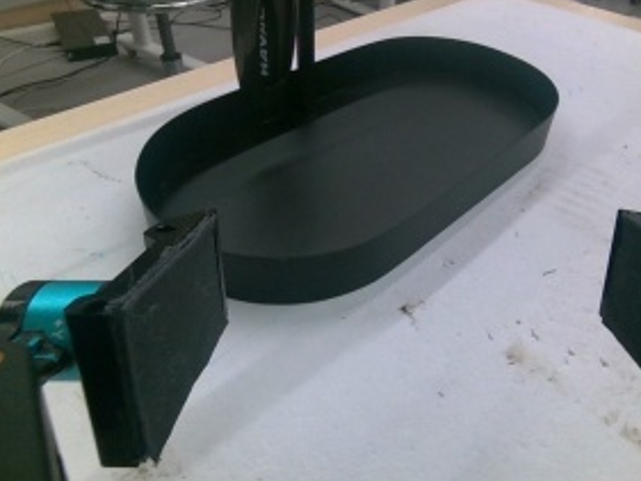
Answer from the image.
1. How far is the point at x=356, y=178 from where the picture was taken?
30.0cm
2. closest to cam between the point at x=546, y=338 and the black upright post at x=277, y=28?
the point at x=546, y=338
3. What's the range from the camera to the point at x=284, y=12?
28.4cm
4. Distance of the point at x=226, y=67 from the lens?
45.0cm
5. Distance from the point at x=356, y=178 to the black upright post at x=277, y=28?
9.8cm
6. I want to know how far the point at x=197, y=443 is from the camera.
18.4cm
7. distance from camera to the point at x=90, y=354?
7.1cm
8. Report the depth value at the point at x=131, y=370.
7.2cm
